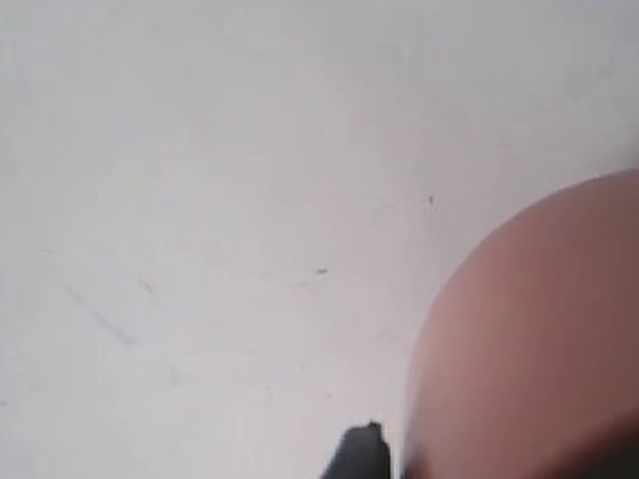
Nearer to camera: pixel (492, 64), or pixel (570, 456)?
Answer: Pixel (570, 456)
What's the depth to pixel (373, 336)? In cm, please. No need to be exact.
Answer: ~17 centimeters
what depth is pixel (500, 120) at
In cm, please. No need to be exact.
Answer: ~16 centimeters
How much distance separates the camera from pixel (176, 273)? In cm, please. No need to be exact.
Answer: ~18 centimeters
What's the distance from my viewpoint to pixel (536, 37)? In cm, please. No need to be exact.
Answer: ~16 centimeters
